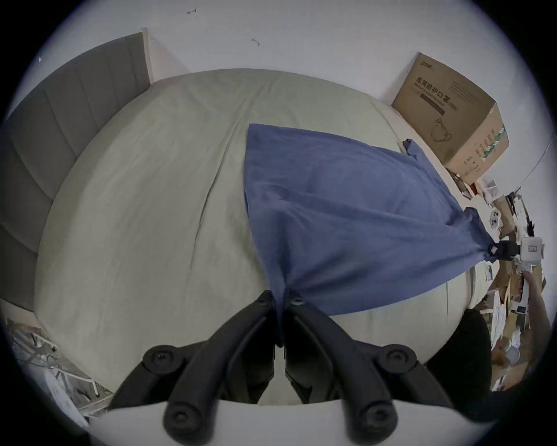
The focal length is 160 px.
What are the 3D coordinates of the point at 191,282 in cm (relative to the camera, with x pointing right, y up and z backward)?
(-10.1, -6.8, -16.7)

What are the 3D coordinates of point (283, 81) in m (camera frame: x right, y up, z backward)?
(0.020, 0.585, -0.515)

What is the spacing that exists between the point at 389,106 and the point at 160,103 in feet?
3.968

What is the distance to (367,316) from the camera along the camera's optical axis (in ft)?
0.584

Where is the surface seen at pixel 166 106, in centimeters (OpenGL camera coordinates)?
(-34.1, 35.9, -34.1)

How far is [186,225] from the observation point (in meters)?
0.195

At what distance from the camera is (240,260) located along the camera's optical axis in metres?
0.188

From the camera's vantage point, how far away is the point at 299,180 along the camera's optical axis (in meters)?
0.233

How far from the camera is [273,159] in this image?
256 millimetres

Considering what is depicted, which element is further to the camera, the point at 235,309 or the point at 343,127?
the point at 343,127

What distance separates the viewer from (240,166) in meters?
0.252

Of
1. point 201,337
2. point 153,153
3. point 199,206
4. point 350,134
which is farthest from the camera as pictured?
point 350,134

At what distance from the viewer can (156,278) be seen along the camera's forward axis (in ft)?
0.522

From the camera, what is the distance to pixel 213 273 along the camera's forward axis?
0.176 metres

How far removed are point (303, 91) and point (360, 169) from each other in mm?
439

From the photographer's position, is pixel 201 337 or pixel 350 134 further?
pixel 350 134

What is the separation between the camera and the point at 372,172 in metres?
0.273

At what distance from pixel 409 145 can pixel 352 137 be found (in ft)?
0.842

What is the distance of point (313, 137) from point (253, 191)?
18.4 centimetres

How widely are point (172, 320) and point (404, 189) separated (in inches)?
17.22

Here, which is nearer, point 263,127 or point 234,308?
point 234,308

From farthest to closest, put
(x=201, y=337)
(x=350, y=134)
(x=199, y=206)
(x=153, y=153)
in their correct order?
(x=350, y=134)
(x=153, y=153)
(x=199, y=206)
(x=201, y=337)

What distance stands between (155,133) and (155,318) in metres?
0.373
